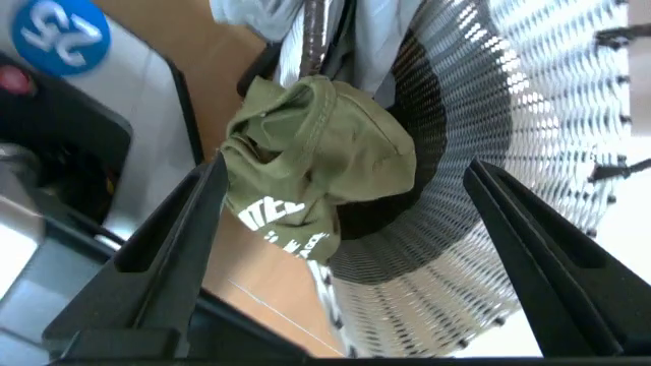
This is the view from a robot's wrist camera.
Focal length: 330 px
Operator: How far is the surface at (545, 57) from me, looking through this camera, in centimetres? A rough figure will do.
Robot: 38 cm
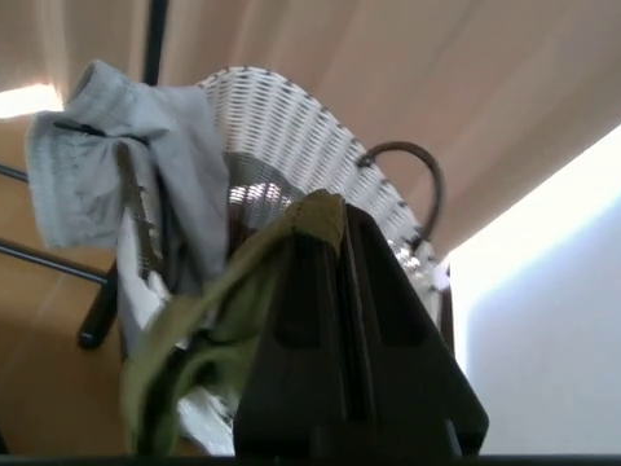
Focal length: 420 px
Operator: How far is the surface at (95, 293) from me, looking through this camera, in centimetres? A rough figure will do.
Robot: 70 cm
